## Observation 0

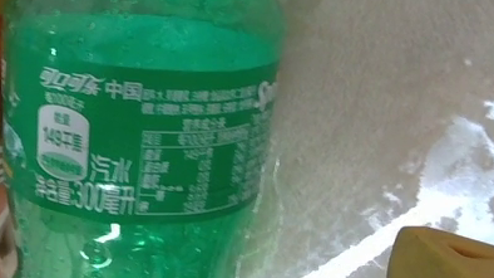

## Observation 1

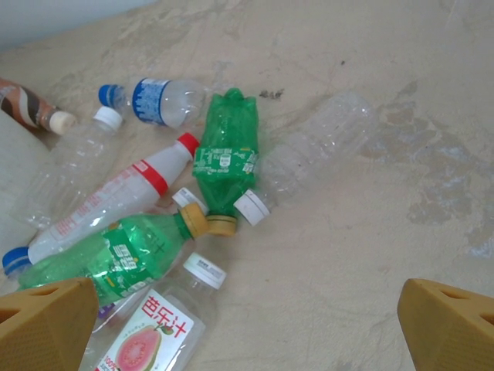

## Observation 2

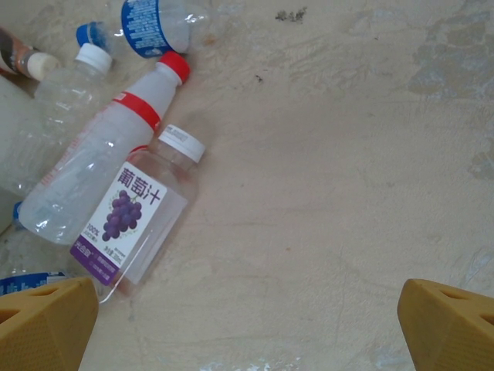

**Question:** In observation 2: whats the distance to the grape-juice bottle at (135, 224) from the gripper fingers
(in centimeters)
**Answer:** 18.0 cm

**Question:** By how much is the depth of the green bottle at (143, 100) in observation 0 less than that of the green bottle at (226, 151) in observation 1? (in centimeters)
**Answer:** 23.7 cm

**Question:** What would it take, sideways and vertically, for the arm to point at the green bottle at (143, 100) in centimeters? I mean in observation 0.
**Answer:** left 0.6 cm and up 3.0 cm

